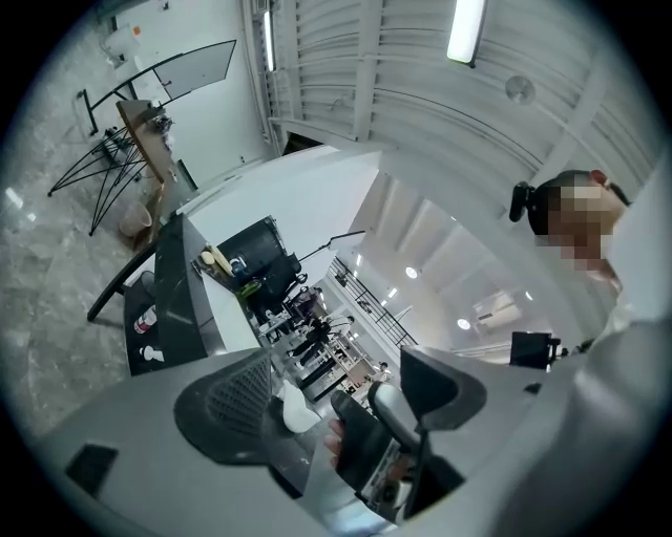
<question>Work out how far the spot at pixel (312, 154) is from the camera's viewpoint. (in m)</question>
<answer>2.0 metres</answer>
<question>how far apart the spot at pixel (443, 301) and the spot at pixel (422, 293)
(in m)</question>
<answer>1.1 metres</answer>
<question>What is the distance between the spot at pixel (465, 258) and the spot at pixel (301, 279), measured point to point, in m?</question>
<answer>5.8 metres</answer>
<question>Please compute the straight-line distance between the spot at pixel (414, 297) and the spot at pixel (312, 154). (in m)</question>
<answer>7.2 metres</answer>
<question>does the spot at pixel (465, 258) sit further than 3.1 metres away from the lens
Return a boolean.</question>
<answer>true</answer>
<question>Judging by depth only, is the spot at pixel (414, 297) nearer to the viewer than the spot at pixel (301, 279)? Return a boolean.</question>
<answer>false</answer>
<question>Can you tell how far the spot at pixel (443, 301) is from the camera, in m?</question>
<answer>6.8 metres</answer>
<question>The spot at pixel (422, 293): more than 20 metres from the lens or not? Return a boolean.</question>
<answer>false</answer>
